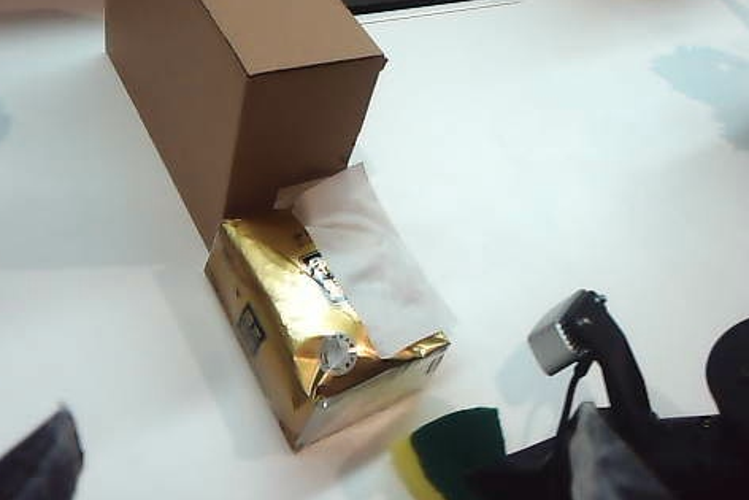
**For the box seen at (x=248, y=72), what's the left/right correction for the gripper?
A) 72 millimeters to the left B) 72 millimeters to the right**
A)

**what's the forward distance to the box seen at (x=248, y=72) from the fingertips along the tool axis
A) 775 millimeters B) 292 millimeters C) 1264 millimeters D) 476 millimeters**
B)

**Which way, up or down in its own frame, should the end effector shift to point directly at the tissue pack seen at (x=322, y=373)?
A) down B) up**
A)

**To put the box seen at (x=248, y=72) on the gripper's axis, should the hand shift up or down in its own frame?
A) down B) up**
A)

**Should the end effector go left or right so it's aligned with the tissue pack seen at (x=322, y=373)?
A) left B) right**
A)

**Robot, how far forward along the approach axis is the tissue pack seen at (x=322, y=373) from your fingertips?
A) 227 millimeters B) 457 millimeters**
A)

